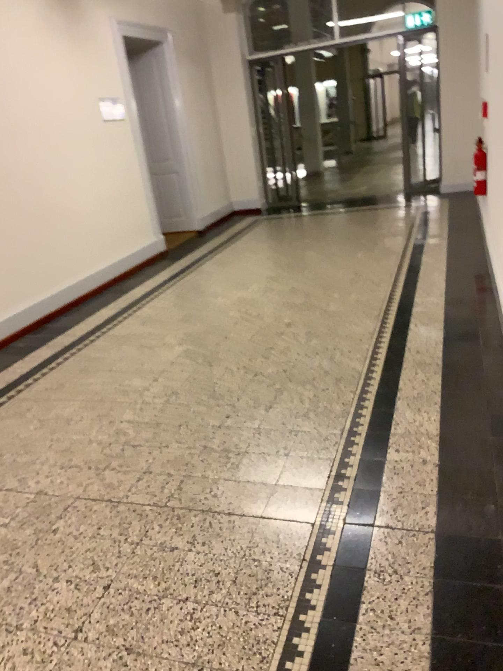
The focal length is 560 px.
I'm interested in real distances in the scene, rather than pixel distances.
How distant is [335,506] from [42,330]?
320cm

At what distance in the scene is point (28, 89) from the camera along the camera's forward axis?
458 cm

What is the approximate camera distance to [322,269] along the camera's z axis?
498cm

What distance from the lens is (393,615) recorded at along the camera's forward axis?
158cm

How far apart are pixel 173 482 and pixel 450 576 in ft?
3.70

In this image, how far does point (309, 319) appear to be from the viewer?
12.9 ft

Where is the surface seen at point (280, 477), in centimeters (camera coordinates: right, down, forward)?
(12, 60, 228)

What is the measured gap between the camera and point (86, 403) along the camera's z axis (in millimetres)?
3152

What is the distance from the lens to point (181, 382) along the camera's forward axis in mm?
3244

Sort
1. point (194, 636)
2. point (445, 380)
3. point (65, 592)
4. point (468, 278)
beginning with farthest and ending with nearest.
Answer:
point (468, 278) > point (445, 380) > point (65, 592) > point (194, 636)

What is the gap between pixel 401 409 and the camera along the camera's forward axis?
105 inches

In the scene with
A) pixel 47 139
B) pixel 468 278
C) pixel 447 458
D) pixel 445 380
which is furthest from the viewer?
pixel 47 139

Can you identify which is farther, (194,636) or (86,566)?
(86,566)

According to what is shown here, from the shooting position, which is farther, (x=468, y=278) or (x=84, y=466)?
(x=468, y=278)

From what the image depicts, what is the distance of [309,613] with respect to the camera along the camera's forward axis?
5.31 feet

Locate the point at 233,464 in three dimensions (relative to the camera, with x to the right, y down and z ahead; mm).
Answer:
(-73, 582, 2410)

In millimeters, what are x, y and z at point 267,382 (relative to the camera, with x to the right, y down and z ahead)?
(93, 301, 3102)

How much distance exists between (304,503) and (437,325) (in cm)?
190

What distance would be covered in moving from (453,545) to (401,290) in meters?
2.62

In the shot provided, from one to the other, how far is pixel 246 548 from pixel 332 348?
5.57ft

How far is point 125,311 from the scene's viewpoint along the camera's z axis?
472 centimetres

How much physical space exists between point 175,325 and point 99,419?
1.36 metres
